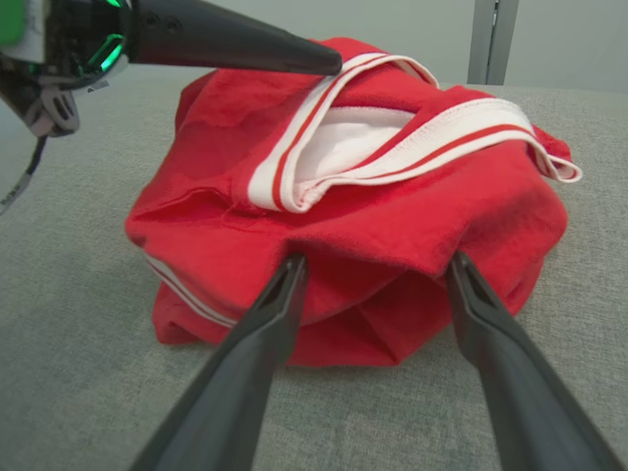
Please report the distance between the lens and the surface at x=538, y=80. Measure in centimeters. 55.2 centimeters.
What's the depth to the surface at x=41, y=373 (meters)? 0.187 meters.
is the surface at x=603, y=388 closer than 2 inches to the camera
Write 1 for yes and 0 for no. 0
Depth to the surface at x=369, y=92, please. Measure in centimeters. 14.7 centimeters.
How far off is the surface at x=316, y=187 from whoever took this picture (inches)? 5.1 inches.
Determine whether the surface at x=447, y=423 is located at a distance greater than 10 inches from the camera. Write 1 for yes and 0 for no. 0
